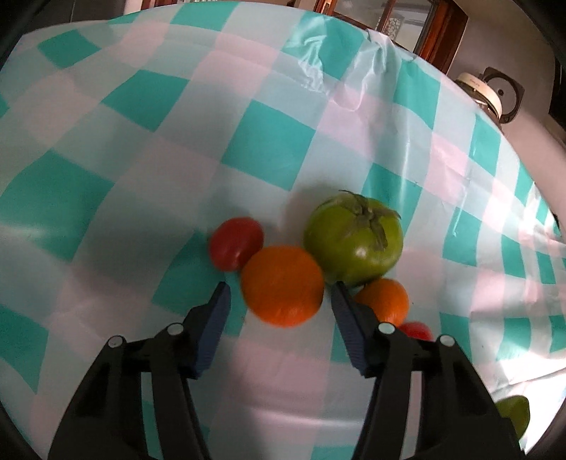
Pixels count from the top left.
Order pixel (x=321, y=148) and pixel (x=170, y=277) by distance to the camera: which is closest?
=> pixel (x=170, y=277)
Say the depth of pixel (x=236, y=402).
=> 8.7 cm
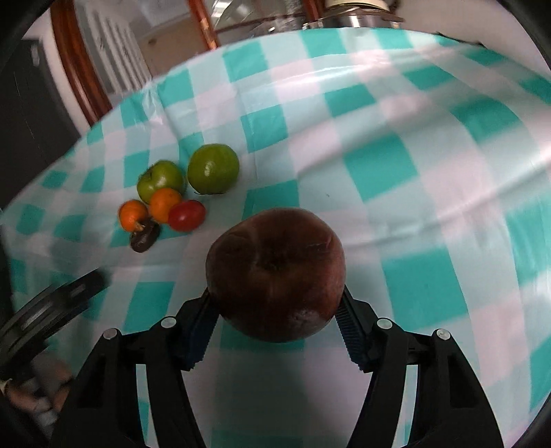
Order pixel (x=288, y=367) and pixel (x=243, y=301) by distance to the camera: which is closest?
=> pixel (x=243, y=301)
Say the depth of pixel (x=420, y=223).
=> 13.8 cm
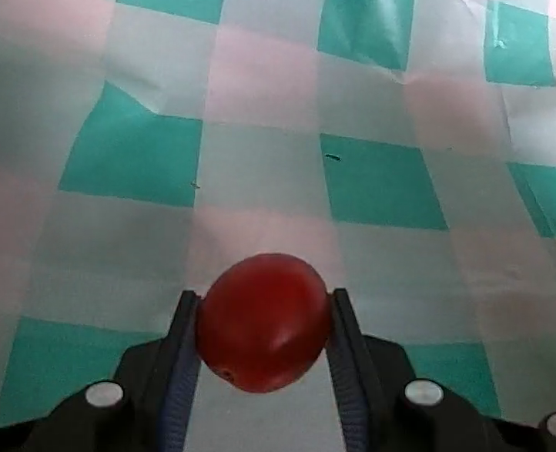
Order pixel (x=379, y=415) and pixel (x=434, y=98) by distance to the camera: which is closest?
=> pixel (x=379, y=415)
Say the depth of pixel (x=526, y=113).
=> 26.3 cm
